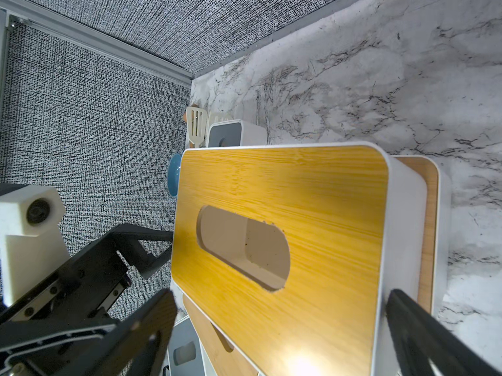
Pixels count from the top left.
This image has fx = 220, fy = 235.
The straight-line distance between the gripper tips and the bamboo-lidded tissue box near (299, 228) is 3.3cm.
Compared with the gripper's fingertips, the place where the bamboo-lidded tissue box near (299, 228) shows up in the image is higher.
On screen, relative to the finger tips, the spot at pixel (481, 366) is lower.
